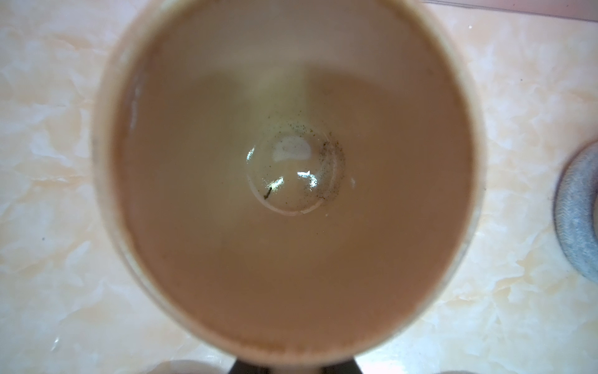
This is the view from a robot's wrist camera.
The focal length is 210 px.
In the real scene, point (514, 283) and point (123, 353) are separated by 267 millimeters, point to point.
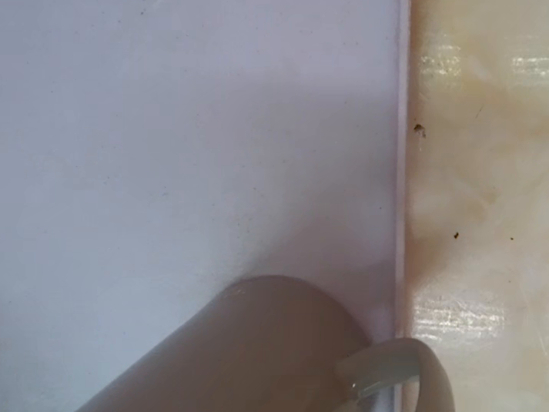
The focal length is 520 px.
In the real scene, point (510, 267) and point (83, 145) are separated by 162 millimeters, point to point.
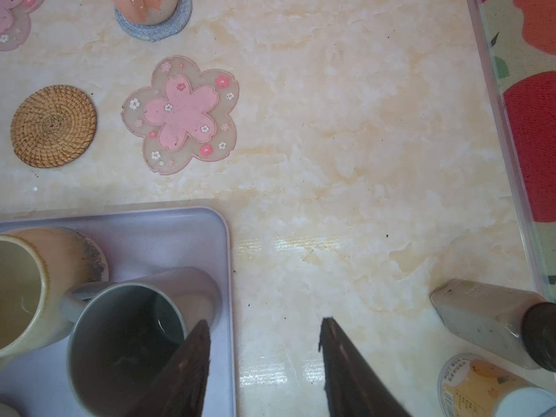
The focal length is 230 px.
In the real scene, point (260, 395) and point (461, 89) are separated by 428 millimeters, point to point.
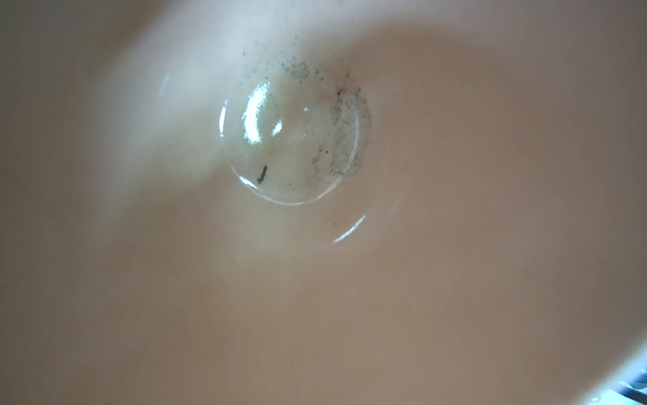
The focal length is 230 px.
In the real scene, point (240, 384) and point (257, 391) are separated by 4 millimeters, point to point.
